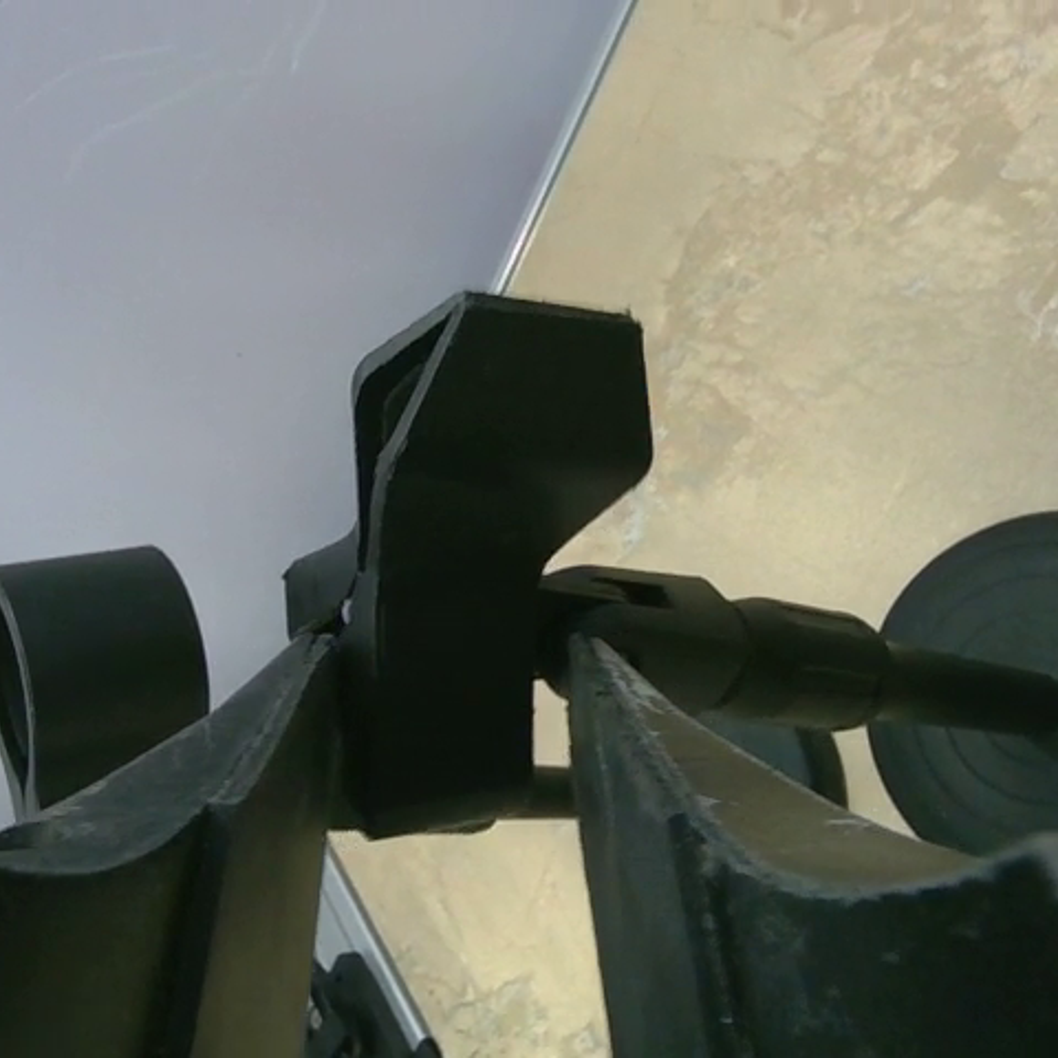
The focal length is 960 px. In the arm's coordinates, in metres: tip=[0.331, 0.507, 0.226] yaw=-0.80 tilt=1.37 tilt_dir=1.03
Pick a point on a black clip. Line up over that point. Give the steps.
Black clip: pixel (481, 508)
Spot straight below the gripper: (1029, 827)
Gap right in the picture ≈ 0.022 m (as if seen from straight overhead; perspective puts the point's pixel left of the landing spot)
Gap up in the picture ≈ 0.022 m
Picture right, in the arm's axes = (cos(yaw), sin(yaw)) = (cos(-0.80), sin(-0.80)) = (0.697, -0.717)
Picture up, in the arm's axes = (-sin(yaw), cos(yaw)) = (0.717, 0.697)
Move = gap right * picture right + gap up * picture up = 0.022 * (0.697, -0.717) + 0.022 * (0.717, 0.697) = (0.031, 0.000) m
New position = tip + move = (0.331, 0.507) + (0.031, 0.000) = (0.362, 0.507) m
Length of the move = sqrt(0.031^2 + 0.000^2) = 0.031 m
Lined up already (within 0.02 m)? 0.031 >= 0.02, so no
